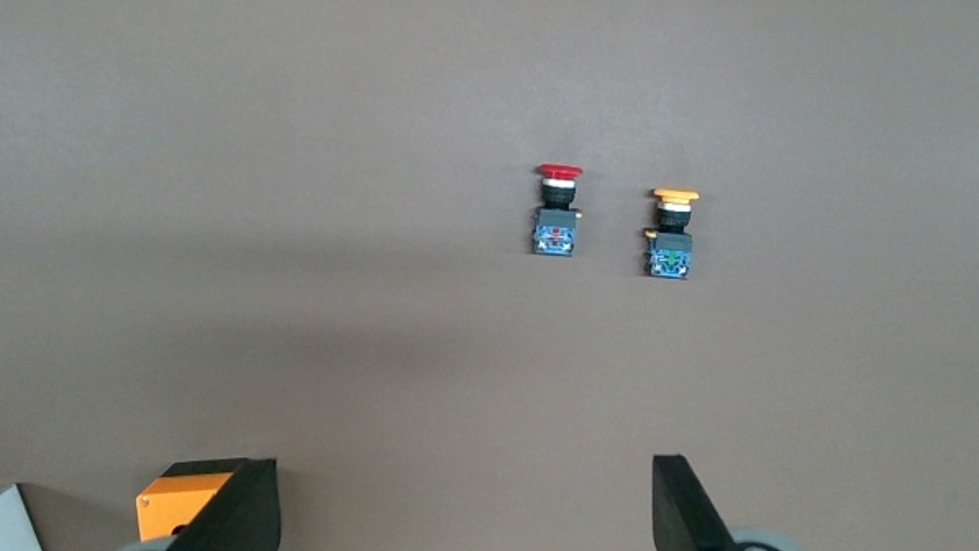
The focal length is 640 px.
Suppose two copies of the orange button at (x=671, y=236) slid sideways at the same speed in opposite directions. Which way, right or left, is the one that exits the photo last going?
left
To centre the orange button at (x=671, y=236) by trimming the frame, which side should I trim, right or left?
left
